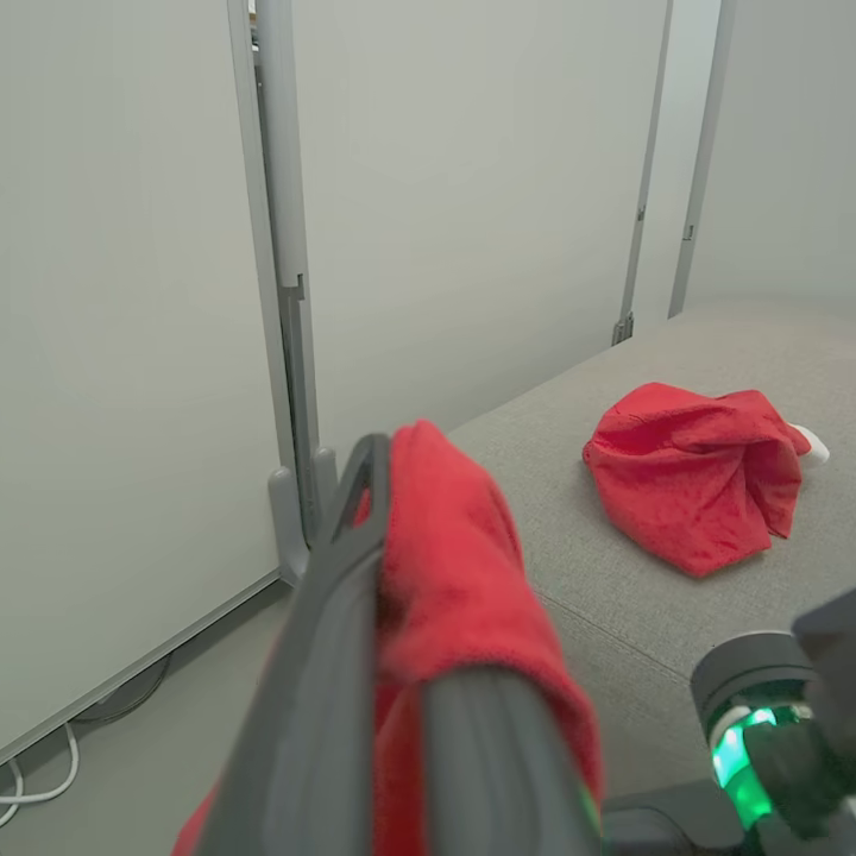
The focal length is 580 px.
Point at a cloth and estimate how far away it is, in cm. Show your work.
Location: (692, 465)
Endpoints: (625, 396), (770, 541)
Apparent size = √((770 - 625)² + (541 - 396)²) = 205 px
Actual size ≈ 15.8 cm
Distance from the camera = focal length × actual size / apparent size = 580 × 15.8 / 205 = 44.7 cm
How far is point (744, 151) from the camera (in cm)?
121.2
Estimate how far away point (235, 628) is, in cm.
85.7
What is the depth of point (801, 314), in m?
1.01
